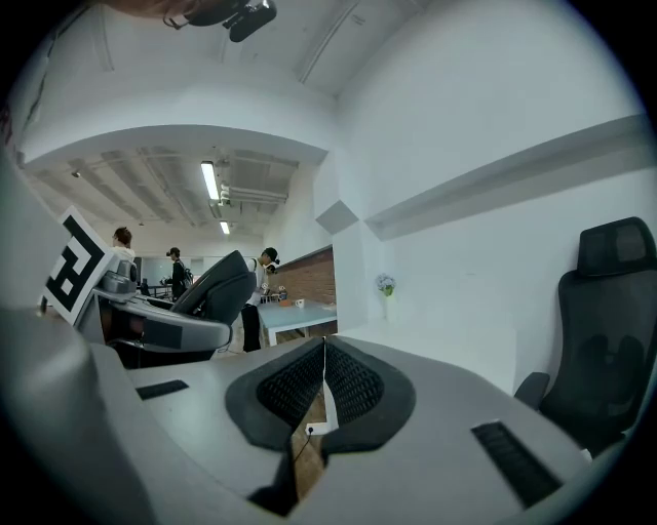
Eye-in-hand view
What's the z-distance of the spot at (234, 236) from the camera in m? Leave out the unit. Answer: 5.2
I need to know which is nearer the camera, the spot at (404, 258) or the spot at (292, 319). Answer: spot at (404, 258)
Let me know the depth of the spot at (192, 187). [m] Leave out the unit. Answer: 2.7
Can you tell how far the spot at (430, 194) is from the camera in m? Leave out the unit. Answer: 0.7
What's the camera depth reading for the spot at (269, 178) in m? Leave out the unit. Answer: 2.8
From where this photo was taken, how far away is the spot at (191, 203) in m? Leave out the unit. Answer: 3.3
